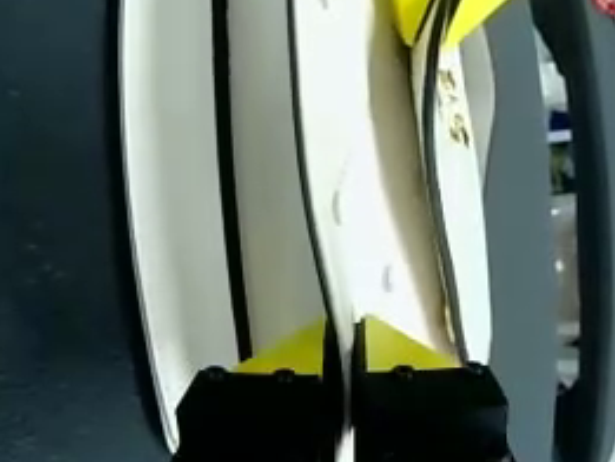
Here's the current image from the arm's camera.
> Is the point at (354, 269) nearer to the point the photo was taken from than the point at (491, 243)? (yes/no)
yes
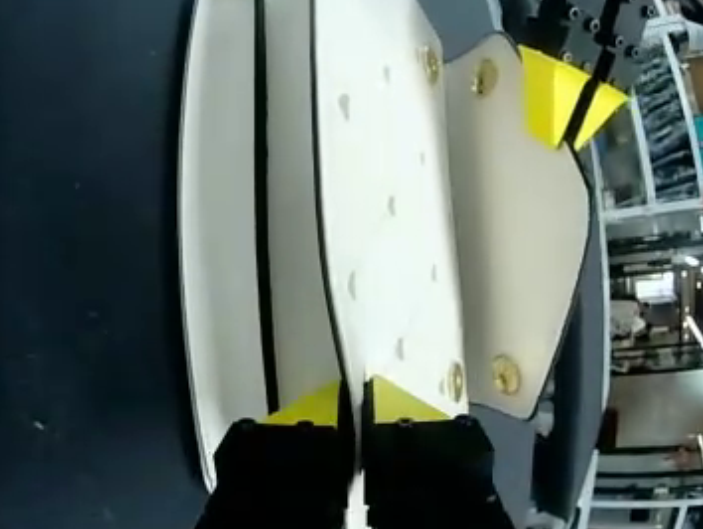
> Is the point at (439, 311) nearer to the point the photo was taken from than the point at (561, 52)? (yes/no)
no
